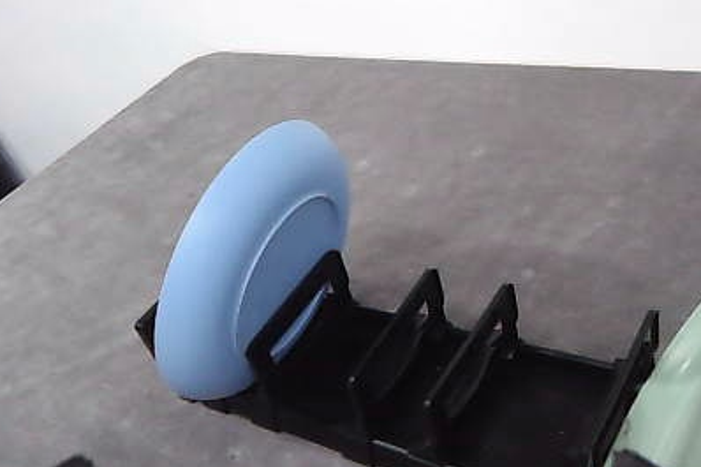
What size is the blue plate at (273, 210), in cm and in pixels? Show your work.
Physical span ≈ 18.4 cm
Edge pixels: (166, 381), (327, 137)
Span in pixels = sqrt((327 - 166)^2 + (381 - 137)^2) = 292 px
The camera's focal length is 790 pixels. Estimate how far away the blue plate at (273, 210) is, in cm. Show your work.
Distance = focal length * physical span / span in pixels = 790 * 18.4 / 292 = 49.8 cm
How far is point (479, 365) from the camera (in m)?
0.508
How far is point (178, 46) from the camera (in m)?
1.143
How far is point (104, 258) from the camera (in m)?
0.786
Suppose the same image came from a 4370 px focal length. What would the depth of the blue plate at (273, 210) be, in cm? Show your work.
Distance = focal length * physical span / span in pixels = 4370 * 18.4 / 292 = 275.4 cm
